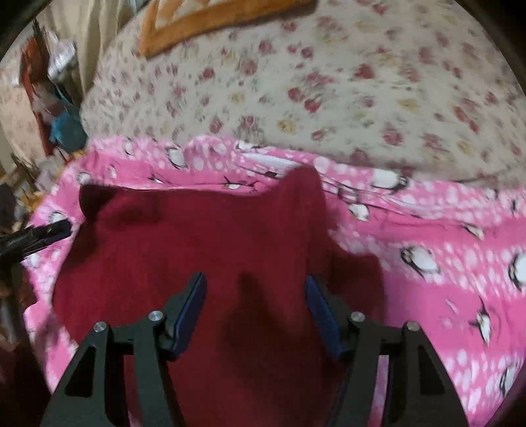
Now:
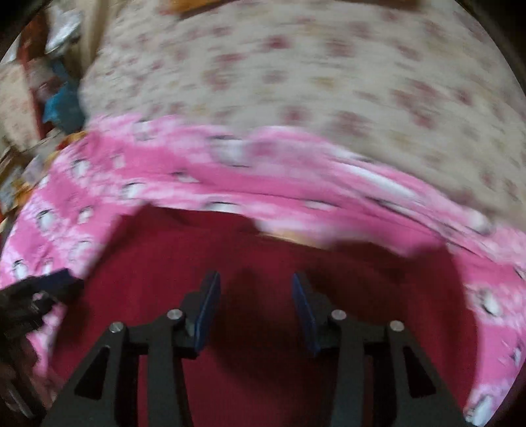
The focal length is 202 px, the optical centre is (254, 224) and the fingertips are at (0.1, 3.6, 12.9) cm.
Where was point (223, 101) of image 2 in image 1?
[176, 123]
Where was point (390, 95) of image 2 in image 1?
[284, 94]
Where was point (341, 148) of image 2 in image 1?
[244, 142]
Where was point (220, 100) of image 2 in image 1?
[175, 122]
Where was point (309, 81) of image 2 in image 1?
[228, 99]
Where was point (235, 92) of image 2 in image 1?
[184, 115]
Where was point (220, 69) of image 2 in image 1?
[174, 99]
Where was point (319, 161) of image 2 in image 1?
[230, 154]
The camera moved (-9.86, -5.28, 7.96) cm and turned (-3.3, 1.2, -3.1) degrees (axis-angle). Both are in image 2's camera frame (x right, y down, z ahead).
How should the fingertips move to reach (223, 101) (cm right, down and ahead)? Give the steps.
Match in image 1: (176, 123)
Lens distortion: too large to triangulate
Estimated depth ~ 22.6 cm
Right of the camera ~ -4.1 cm
Down from the camera ~ -16.1 cm
Offset = (right, down, depth) - fingertips = (-4.1, -16.1, 22.6) - (0.1, 3.6, 12.9) = (-4.2, -19.7, 9.7) cm
Between the fingers? no
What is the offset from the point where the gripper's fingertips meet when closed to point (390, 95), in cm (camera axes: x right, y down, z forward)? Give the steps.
Match in image 1: (284, 94)
Lens distortion: too large to triangulate
Estimated depth ~ 14.6 cm
Right of the camera ~ 14.6 cm
Down from the camera ~ -13.9 cm
Offset = (right, down, depth) - fingertips = (14.6, -13.9, 14.6) - (0.1, 3.6, 12.9) = (14.5, -17.5, 1.7) cm
Between the fingers? no
